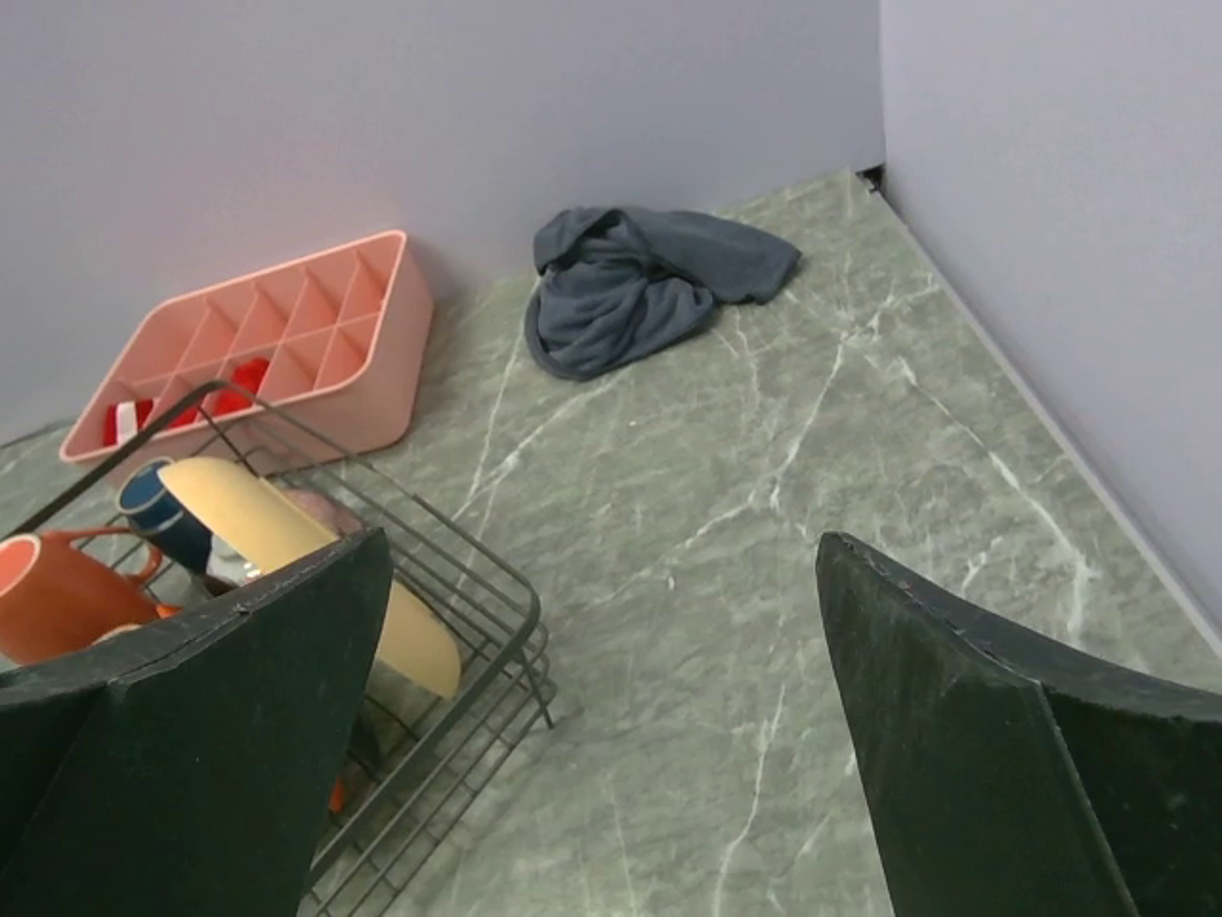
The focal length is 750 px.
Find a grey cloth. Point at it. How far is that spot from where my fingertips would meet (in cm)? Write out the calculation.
Where the fingertips would meet: at (598, 548), depth ≈ 14.9 cm
Grey cloth: at (638, 277), depth ≈ 66.1 cm
Forward = object depth − fingertip depth = 66.1 − 14.9 = 51.2 cm
Right of the fingertips ≈ 1.7 cm
Down from the fingertips ≈ -17.3 cm
Straight-line distance = √(forward² + right² + down²) = √(51.2² + 1.7² + (-17.3)²) = 54.1 cm
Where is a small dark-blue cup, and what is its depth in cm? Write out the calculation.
Pixel: (149, 507)
Opposite edges: (137, 470), (192, 573)
Apparent span = √((192 − 137)² + (573 − 470)²) = 117 px
Real span ≈ 8.7 cm
Depth = focal length × real span ÷ apparent span = 750 × 8.7 ÷ 117 = 55.8 cm
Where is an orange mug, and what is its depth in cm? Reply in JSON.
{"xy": [62, 597], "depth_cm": 49.3}
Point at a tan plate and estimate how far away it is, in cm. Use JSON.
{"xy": [273, 533], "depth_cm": 34.0}
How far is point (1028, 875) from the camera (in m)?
0.072
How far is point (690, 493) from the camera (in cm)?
53.2
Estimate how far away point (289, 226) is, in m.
0.749
